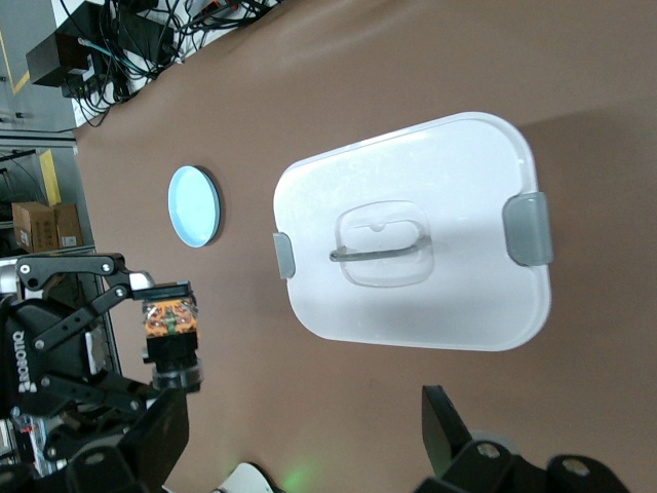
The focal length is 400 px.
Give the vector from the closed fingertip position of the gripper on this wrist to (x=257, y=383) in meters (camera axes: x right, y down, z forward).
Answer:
(-0.156, 0.247, 0.734)

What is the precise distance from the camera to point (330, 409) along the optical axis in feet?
2.52

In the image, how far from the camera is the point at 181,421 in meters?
0.14

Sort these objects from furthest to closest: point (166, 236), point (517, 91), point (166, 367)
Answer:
point (166, 236), point (517, 91), point (166, 367)

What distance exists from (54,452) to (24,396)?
0.179 feet

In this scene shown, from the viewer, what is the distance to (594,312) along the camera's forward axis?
47.0cm

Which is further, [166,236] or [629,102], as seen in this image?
[166,236]

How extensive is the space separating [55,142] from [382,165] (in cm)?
126.9

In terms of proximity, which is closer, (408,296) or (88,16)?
(408,296)

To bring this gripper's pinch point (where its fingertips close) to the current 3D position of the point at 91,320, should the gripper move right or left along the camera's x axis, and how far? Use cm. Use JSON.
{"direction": "left", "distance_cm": 17.3}

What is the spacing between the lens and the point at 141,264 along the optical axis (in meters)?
1.15

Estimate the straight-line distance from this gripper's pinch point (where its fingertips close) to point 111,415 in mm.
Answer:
238

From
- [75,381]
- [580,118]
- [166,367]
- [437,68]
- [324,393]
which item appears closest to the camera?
[166,367]

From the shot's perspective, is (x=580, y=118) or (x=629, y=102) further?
(x=580, y=118)

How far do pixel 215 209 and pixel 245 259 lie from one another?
0.13 meters

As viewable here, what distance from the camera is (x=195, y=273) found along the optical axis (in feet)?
3.21

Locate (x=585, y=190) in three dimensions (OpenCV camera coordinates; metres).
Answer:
(0.294, -0.067, 0.455)

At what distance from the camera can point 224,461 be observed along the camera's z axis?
1.04 m

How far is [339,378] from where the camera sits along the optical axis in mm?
740

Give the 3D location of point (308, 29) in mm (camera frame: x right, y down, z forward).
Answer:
(-37, -362, 653)

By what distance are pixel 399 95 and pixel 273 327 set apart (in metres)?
0.51

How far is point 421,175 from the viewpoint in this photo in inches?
16.01

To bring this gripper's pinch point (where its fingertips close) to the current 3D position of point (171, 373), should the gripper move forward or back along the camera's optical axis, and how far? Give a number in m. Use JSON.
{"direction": "forward", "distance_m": 0.119}

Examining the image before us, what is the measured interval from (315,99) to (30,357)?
53.6cm

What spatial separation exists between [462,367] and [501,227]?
29.6 centimetres

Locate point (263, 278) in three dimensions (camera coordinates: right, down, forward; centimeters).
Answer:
(-14.0, 6.3, 82.2)

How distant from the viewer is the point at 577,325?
484 millimetres
